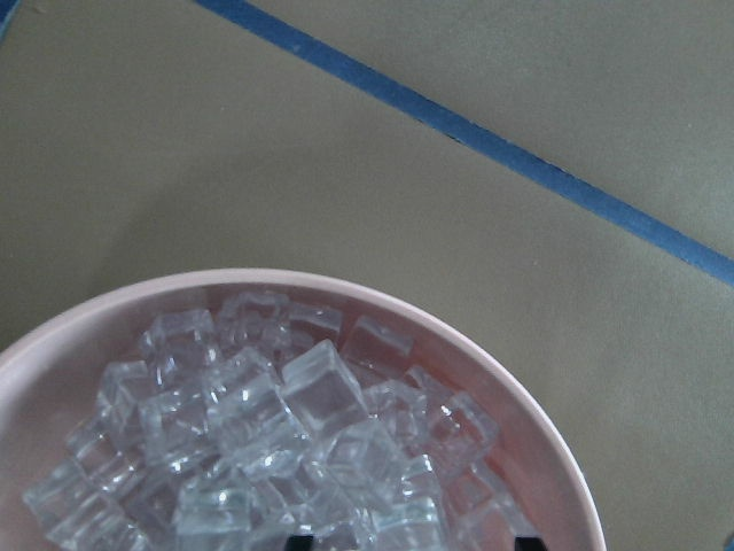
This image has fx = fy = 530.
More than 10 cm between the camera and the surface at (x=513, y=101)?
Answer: yes
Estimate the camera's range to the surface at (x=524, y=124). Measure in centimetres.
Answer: approx. 23.1 cm
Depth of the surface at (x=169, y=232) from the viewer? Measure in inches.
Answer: approx. 9.1 in
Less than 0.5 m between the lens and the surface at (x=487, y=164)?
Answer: yes
